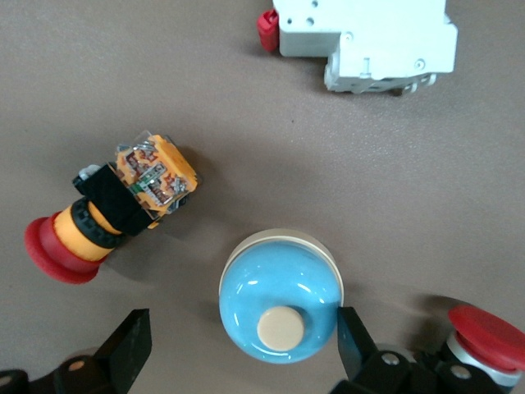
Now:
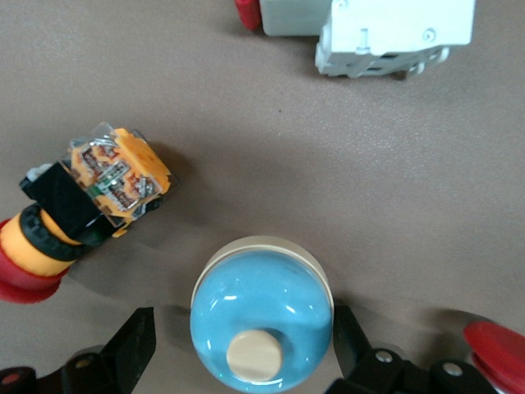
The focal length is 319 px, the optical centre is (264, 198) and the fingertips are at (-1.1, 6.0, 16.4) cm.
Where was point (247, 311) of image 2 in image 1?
[271, 292]
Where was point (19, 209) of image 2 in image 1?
[67, 203]
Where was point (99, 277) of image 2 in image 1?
[131, 264]
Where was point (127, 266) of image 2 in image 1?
[156, 254]
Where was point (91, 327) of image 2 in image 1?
[121, 309]
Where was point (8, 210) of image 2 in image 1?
[52, 203]
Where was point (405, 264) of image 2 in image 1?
[399, 255]
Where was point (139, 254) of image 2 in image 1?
[166, 244]
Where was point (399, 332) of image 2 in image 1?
[393, 315]
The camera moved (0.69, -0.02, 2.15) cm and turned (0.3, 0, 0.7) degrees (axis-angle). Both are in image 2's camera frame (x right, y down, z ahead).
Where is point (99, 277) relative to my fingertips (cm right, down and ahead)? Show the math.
Same point in image 1: (131, 264)
Lens distortion: small
With the camera's turn undone = (131, 264) rotated by (-0.3, 0, -0.7) degrees = (132, 267)
Parallax in x = 132 − 99 = 33 px
Pixels from centre = 132 − 264 = -132 px
Depth = (focal length × move right − pixels from centre × move ahead) ÷ parallax = (319 × 0.69 − (-132) × 2.15) ÷ 33 = (220.11 − (-283.8)) ÷ 33 = 503.91 ÷ 33 = 15.3 cm
Right of the camera = (x − centre x) × depth ÷ focal length = (99 − 264) × 15.3 ÷ 319 = -7.9 cm
Down from the camera = (y − centre y) × depth ÷ focal length = (277 − 198) × 15.3 ÷ 319 = 3.8 cm
Offset = (right, down, depth) − fingertips = (-7.9, 3.8, 15.3) − (-1.1, 6.0, 16.4) = (-6.8, -2.2, -1.1) cm
Between the fingers? no
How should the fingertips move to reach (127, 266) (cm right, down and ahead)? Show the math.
Same point in image 1: (156, 254)
Lens distortion: small
With the camera's turn undone = (156, 254) rotated by (-0.3, 0, -0.7) degrees = (157, 257)
Parallax in x = 157 − 127 = 30 px
Pixels from centre = 157 − 264 = -107 px
Depth = (focal length × move right − pixels from centre × move ahead) ÷ parallax = (319 × 0.69 − (-107) × 2.15) ÷ 30 = (220.11 − (-230.05)) ÷ 30 = 450.16 ÷ 30 = 15.0 cm
Right of the camera = (x − centre x) × depth ÷ focal length = (127 − 264) × 15.0 ÷ 319 = -6.4 cm
Down from the camera = (y − centre y) × depth ÷ focal length = (266 − 198) × 15.0 ÷ 319 = 3.2 cm
Offset = (right, down, depth) − fingertips = (-6.4, 3.2, 15.0) − (-1.1, 6.0, 16.4) = (-5.3, -2.8, -1.4) cm
Between the fingers? no
